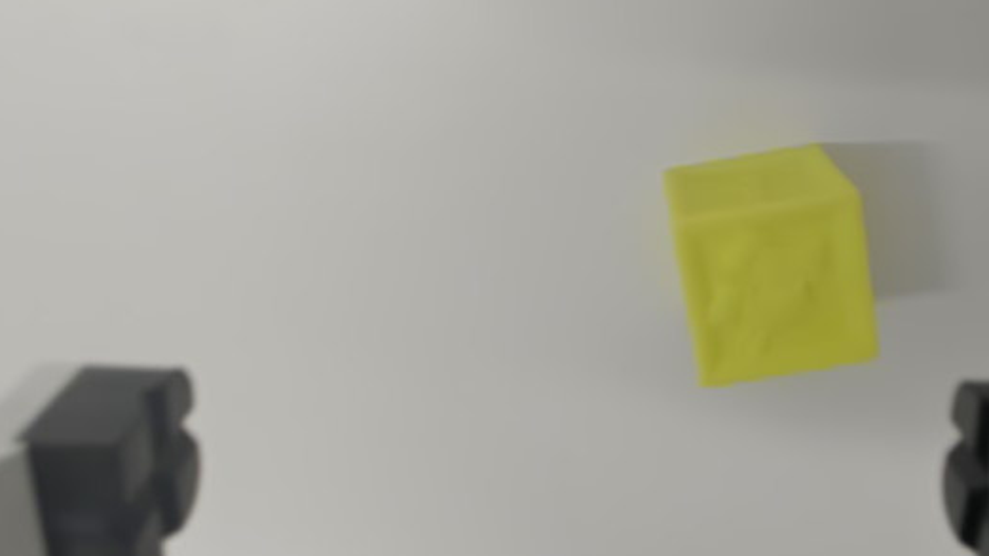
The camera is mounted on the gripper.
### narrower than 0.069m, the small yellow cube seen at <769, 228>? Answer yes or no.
Yes.

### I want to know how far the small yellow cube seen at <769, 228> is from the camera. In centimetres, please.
28.0cm.

